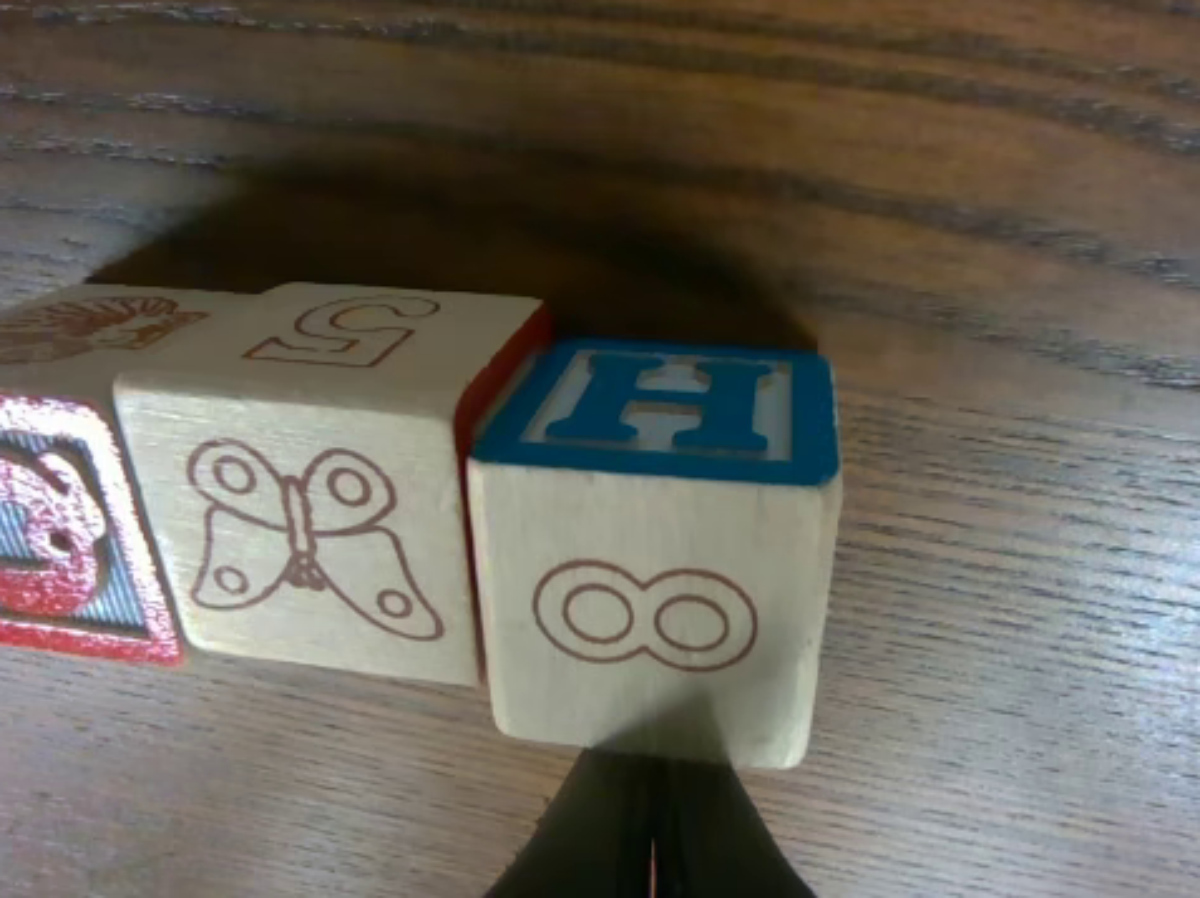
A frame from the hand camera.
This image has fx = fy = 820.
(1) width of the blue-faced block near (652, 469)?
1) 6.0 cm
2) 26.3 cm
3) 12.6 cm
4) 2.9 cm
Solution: 4)
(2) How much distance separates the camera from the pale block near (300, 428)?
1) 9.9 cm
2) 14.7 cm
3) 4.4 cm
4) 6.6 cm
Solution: 4)
